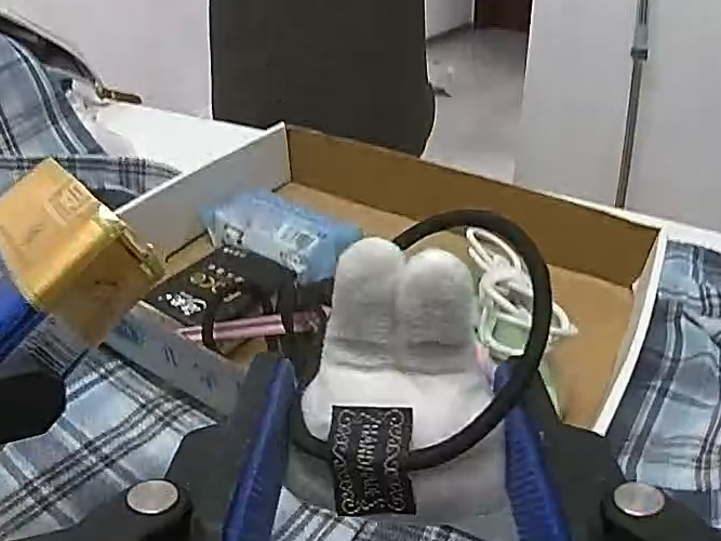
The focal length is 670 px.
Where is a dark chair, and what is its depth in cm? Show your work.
Pixel: (319, 21)
Endpoints: (209, 28), (425, 28)
Span in pixels = 425 − 209 = 216 px
Real span ≈ 38.7 cm
Distance from the camera = focal length × real span ÷ span in pixels = 670 × 38.7 ÷ 216 = 120.0 cm
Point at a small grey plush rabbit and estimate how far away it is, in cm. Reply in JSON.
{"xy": [400, 356], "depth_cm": 11.3}
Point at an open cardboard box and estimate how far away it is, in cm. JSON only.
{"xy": [638, 313], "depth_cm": 26.6}
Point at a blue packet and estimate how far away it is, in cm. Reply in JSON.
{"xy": [281, 232], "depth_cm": 33.3}
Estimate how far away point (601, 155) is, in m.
1.408
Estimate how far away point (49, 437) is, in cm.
23.6
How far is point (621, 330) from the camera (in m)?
0.310
